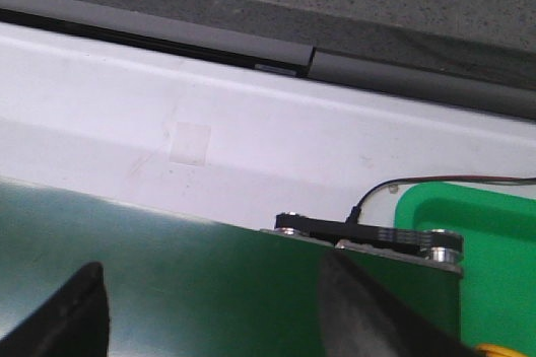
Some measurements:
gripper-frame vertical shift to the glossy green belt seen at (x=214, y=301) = Down by 12 cm
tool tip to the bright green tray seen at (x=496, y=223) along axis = 24 cm
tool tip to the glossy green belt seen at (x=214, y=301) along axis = 15 cm
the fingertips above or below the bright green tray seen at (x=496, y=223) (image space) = Below
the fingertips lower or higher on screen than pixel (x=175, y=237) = Lower
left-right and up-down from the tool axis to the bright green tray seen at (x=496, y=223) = Right by 21 cm, then down by 11 cm
